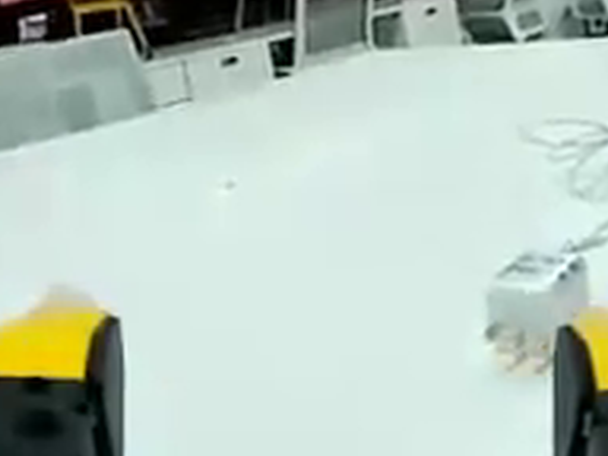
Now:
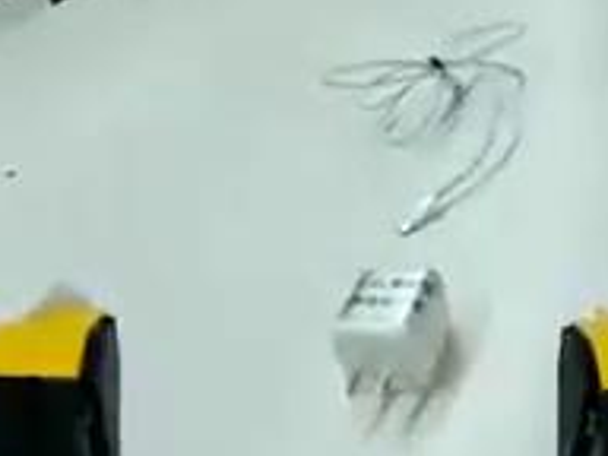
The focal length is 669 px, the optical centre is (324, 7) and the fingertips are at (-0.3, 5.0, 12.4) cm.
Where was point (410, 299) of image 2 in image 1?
[557, 272]
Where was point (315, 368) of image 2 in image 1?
[466, 327]
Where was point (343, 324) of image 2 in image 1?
[497, 283]
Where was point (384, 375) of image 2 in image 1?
[516, 333]
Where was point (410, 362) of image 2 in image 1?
[543, 321]
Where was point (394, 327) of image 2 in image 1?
[539, 288]
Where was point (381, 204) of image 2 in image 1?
[552, 228]
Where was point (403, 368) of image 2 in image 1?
[535, 327]
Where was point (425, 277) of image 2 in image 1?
[574, 259]
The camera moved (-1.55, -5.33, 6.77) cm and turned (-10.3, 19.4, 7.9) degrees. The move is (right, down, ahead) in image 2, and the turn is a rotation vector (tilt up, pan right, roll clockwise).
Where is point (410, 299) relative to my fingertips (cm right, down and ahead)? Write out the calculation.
Same point in image 1: (557, 272)
Lens distortion: large, but it mostly cancels out here
With the camera's turn undone = (557, 272) rotated by (10.3, -19.4, -7.9) degrees = (339, 113)
Shift in y = 113 − 299 = -186 px
Pixels from centre = 113 − 7 = 106 px
Depth = (focal length × move down − pixels from centre × move ahead) ÷ shift = (669 × (-5.33) − 106 × 6.77) ÷ (-186) = (-3565.77 − 717.62) ÷ (-186) = -4283.39 ÷ (-186) = 23.0 cm
Right of the camera ≈ 3.2 cm
Down from the camera ≈ 10.9 cm
From the fingertips = (right, down, depth) − fingertips = (3.2, 10.9, 23.0) − (-0.3, 5.0, 12.4) = (3.5, 5.9, 10.6) cm
Would the fingertips close on that exact spot? no
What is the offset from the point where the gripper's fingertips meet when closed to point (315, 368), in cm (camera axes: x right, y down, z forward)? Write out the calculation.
Same point in image 1: (466, 327)
Lens distortion: large, but it mostly cancels out here
With the camera's turn undone = (466, 327) rotated by (10.3, -19.4, -7.9) degrees = (267, 179)
Shift in y = 179 − 368 = -189 px
Pixels from centre = 179 − 7 = 172 px
Depth = (focal length × move down − pixels from centre × move ahead) ÷ shift = (669 × (-5.33) − 172 × 6.77) ÷ (-189) = (-3565.77 − 1164.44) ÷ (-189) = -4730.21 ÷ (-189) = 25.0 cm
Right of the camera ≈ -0.4 cm
Down from the camera ≈ 15.1 cm
From the fingertips = (right, down, depth) − fingertips = (-0.4, 15.1, 25.0) − (-0.3, 5.0, 12.4) = (-0.1, 10.1, 12.6) cm
Would the fingertips close on that exact spot? no
